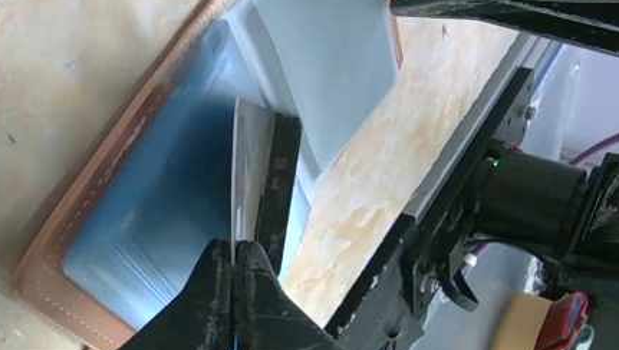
- Is the point at column 73, row 17 more than 0.07 metres from where the picture was taken? Yes or no?
- Yes.
- Depth of the point at column 583, row 46 from the viewer? Measure in meters. A rough figure will do. Use a full sentence.
- From where the picture was taken, the point at column 583, row 46 is about 0.21 metres away.
- How far back is the point at column 371, row 254 relative to the point at column 165, row 131, as seen by the camera? Measure in meters. A rough figure will do. Use a full sentence.
- In this image, the point at column 371, row 254 is behind the point at column 165, row 131 by roughly 0.18 metres.
- How far back from the lens is the point at column 300, row 299? Measure in meters. A rough figure will do. Use a full sentence.
- The point at column 300, row 299 lies at roughly 0.27 metres from the camera.
